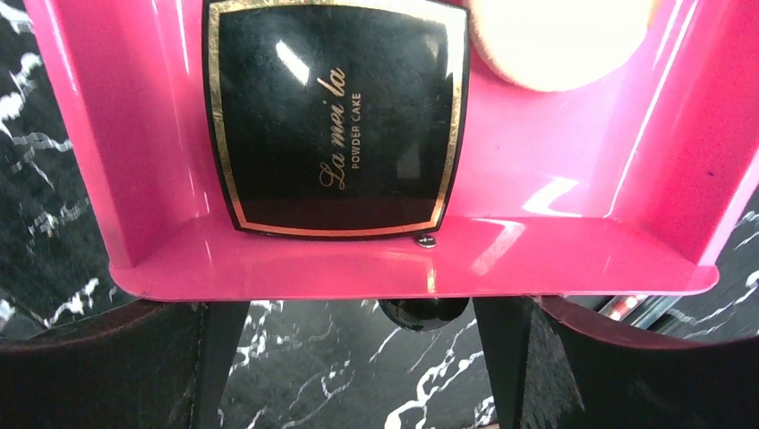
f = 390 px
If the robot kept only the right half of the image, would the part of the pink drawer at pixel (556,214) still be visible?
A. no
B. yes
B
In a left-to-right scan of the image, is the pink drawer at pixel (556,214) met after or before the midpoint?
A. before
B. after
B
